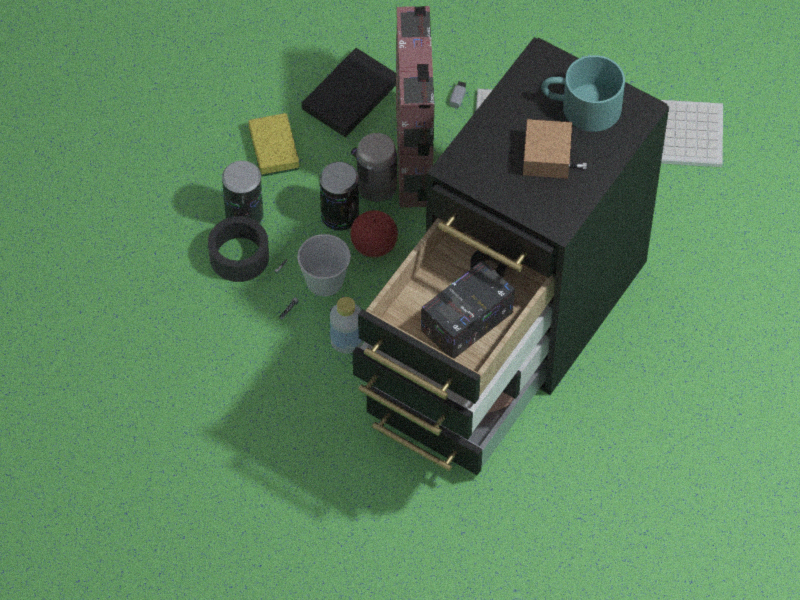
**Question:** Q: distance between the sponge at (273,144) and the jar at (377,167)? Measure in centimetres. A rough figure will do. Number only.
**Answer:** 22

**Question:** Could you estimate how far the box at (467,309) is from the camera? Measure in centimetres. A rough figure will do. Number only.
**Answer:** 425

**Question:** Measure the surface at (349,351) to the surface at (162,567), straight line. Measure in centimetres. A rough figure will do. Number only.
**Answer:** 49

**Question:** Where along the depth axis is the jar at (377,167), counting from the camera? Measure in centimetres. A rough figure will do. Number only.
**Answer:** 468

**Question:** What depth would a depth sensor at the camera report for the sponge at (273,144)? Measure in centimetres. A rough figure will do. Number only.
**Answer:** 480

**Question:** How far away does the surface at (364,226) sit from the point where this was shot? Measure in centimetres. A rough figure will do. Number only.
**Answer:** 466

